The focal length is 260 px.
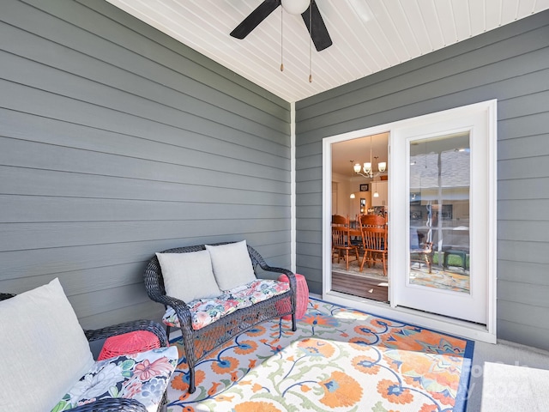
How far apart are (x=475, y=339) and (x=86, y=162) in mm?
3589

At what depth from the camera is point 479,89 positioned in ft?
7.83

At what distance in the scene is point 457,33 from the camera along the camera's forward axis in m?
2.36

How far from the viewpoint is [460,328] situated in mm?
2412

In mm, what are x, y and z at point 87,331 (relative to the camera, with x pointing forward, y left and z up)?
(1445, 1057, -708)

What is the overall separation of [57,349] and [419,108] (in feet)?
11.1

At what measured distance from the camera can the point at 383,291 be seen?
3.60 m

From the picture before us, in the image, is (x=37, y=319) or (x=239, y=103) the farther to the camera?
(x=239, y=103)

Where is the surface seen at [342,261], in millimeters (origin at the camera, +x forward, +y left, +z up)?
(6113, -1626, -1319)

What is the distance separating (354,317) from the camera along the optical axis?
282cm

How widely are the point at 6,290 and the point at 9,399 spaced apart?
1011mm

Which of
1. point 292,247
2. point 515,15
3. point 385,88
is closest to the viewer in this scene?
point 515,15

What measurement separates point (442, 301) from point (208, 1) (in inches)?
137

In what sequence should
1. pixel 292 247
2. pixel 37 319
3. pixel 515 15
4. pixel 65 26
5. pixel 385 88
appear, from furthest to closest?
pixel 292 247 → pixel 385 88 → pixel 515 15 → pixel 65 26 → pixel 37 319

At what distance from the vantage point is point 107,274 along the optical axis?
1983 millimetres

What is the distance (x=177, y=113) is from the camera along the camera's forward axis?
244cm

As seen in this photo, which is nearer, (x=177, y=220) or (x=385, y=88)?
(x=177, y=220)

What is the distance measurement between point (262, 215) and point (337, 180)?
7098 millimetres

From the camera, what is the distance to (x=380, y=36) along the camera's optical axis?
2.41 metres

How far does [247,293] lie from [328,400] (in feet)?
3.20

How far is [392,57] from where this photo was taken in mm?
2725

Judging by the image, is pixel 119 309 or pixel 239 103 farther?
pixel 239 103

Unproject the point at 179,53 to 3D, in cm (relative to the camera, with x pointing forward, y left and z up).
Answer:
(246, 91, 146)
